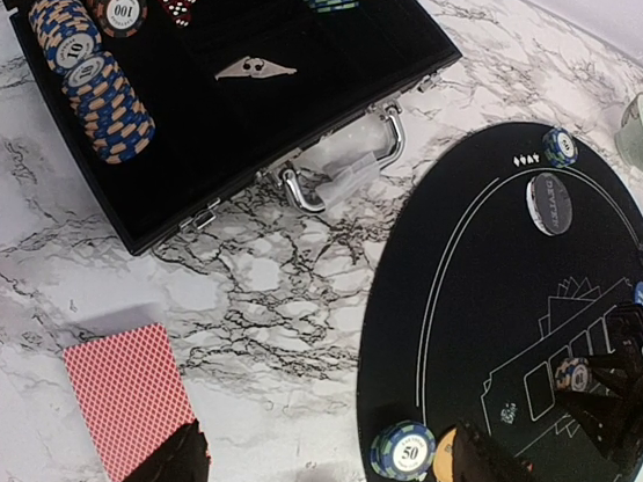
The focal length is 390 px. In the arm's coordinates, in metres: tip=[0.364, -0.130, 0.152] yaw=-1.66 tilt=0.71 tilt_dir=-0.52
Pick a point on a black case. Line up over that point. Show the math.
Black case: at (223, 129)
Going straight down, the gripper lands at: (250, 373)
Gap right in the image ≈ -0.023 m
Gap up in the image ≈ 0.147 m
Image right, in the arm's axes = (cos(yaw), sin(yaw)) = (cos(-1.66), sin(-1.66)) = (-0.089, -0.996)
Image up, in the arm's axes = (-sin(yaw), cos(yaw)) = (0.996, -0.089)
Move = gap right * image right + gap up * image up = -0.023 * (-0.089, -0.996) + 0.147 * (0.996, -0.089) = (0.148, 0.010) m
New position = tip + move = (0.364, -0.130) + (0.148, 0.010) = (0.512, -0.120) m
Length of the move = sqrt(0.148^2 + 0.010^2) = 0.148 m
Lined up before moving (within 0.02 m)? 0.148 >= 0.02, so no
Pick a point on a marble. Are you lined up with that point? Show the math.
Marble: at (260, 296)
Going straight down, the gripper lands at: (250, 373)
Gap right in the image ≈ 0.007 m
Gap up in the image ≈ 0.048 m
Image right, in the arm's axes = (cos(yaw), sin(yaw)) = (cos(-1.66), sin(-1.66)) = (-0.089, -0.996)
Image up, in the arm's axes = (-sin(yaw), cos(yaw)) = (0.996, -0.089)
Move = gap right * image right + gap up * image up = 0.007 * (-0.089, -0.996) + 0.048 * (0.996, -0.089) = (0.047, -0.011) m
New position = tip + move = (0.364, -0.130) + (0.047, -0.011) = (0.411, -0.141) m
Length of the move = sqrt(0.047^2 + (-0.011)^2) = 0.048 m
Lined up (within 0.02 m)? 0.048 >= 0.02, so no
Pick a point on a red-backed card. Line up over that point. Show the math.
Red-backed card: at (125, 380)
Going straight down, the gripper lands at: (250, 373)
Gap right in the image ≈ -0.074 m
Gap up in the image ≈ -0.003 m
Image right, in the arm's axes = (cos(yaw), sin(yaw)) = (cos(-1.66), sin(-1.66)) = (-0.089, -0.996)
Image up, in the arm's axes = (-sin(yaw), cos(yaw)) = (0.996, -0.089)
Move = gap right * image right + gap up * image up = -0.074 * (-0.089, -0.996) + (-0.003) * (0.996, -0.089) = (0.004, 0.074) m
New position = tip + move = (0.364, -0.130) + (0.004, 0.074) = (0.368, -0.056) m
Length of the move = sqrt(0.004^2 + 0.074^2) = 0.074 m
Lined up before moving (within 0.02 m)? 0.074 >= 0.02, so no
